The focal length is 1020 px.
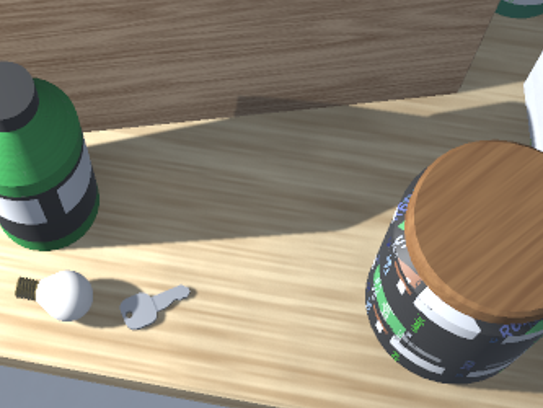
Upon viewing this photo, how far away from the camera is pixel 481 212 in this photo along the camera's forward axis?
0.453 metres

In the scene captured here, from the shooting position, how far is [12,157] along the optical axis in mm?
470

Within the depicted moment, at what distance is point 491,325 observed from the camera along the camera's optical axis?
0.452m

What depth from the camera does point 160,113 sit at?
58.7 centimetres

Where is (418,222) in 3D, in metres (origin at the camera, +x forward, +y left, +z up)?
(0.450, -0.063, -0.008)

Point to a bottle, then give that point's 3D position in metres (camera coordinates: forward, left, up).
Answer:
(28, 157), at (0.472, 0.115, 0.022)

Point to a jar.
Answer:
[481, 261]

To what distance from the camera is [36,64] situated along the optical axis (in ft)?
1.693

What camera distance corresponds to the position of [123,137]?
23.46 inches

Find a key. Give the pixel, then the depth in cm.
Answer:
[149,306], 55.6 cm

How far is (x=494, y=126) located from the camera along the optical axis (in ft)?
2.001

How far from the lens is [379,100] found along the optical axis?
611 millimetres
